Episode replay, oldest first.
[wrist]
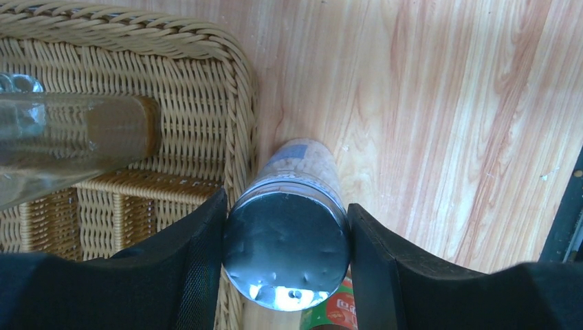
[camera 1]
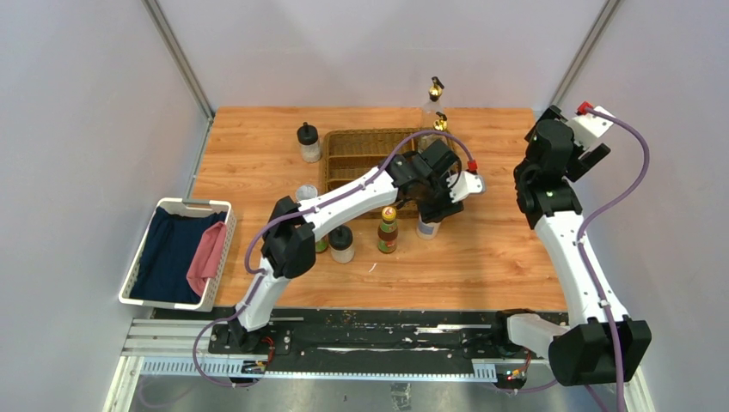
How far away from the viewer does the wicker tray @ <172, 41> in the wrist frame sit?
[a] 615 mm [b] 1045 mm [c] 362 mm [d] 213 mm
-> [d]
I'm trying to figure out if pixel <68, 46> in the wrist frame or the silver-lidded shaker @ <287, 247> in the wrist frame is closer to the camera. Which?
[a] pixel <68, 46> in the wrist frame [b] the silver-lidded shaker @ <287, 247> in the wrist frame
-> [b]
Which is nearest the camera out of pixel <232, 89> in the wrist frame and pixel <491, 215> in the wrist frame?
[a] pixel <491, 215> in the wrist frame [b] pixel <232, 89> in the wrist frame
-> [b]
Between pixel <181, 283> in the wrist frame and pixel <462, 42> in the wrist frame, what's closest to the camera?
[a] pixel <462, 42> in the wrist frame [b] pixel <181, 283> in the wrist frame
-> [b]
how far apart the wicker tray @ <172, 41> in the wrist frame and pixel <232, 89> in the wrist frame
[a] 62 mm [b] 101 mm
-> [a]
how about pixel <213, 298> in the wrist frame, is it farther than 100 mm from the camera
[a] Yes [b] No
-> [b]
